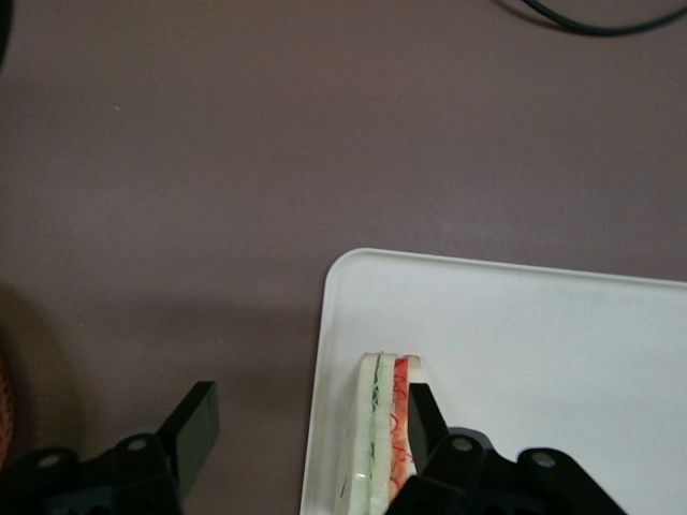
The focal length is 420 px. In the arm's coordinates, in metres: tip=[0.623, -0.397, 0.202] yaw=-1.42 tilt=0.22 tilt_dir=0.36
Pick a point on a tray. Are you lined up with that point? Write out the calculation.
Tray: pixel (557, 353)
Where the gripper would land: (342, 335)
Error right in the image ≈ 0.183 m
Error up in the image ≈ -0.017 m
Image right, in the arm's axes = (cos(yaw), sin(yaw)) = (cos(-1.42), sin(-1.42)) = (0.150, -0.989)
Image up, in the arm's axes = (-sin(yaw), cos(yaw)) = (0.989, 0.150)
Move = error right * image right + error up * image up = 0.183 * (0.150, -0.989) + (-0.017) * (0.989, 0.150) = (0.011, -0.184) m
New position = tip + move = (0.623, -0.397) + (0.011, -0.184) = (0.634, -0.581) m
Length of the move = sqrt(0.011^2 + (-0.184)^2) = 0.184 m
Lined up (within 0.02 m)? 0.184 >= 0.02, so no
